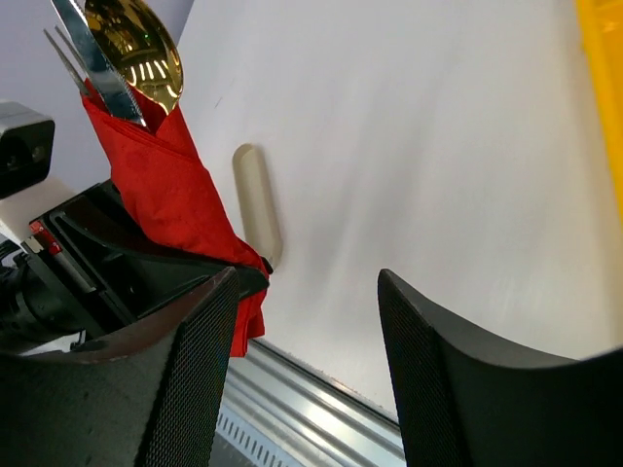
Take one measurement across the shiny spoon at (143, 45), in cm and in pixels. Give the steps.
Real size ≈ 3.2 cm
Endpoints: (114, 67), (165, 29)
Size in pixels = sqrt((165 - 114)^2 + (67 - 29)^2) = 64 px
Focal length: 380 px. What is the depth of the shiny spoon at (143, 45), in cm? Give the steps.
Depth = focal length * real size / size in pixels = 380 * 3.2 / 64 = 19.0 cm
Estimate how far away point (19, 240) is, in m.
0.200
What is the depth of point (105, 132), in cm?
20.2
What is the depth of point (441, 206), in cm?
41.8
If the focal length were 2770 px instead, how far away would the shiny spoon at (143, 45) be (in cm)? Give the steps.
Depth = focal length * real size / size in pixels = 2770 * 3.2 / 64 = 138.5 cm
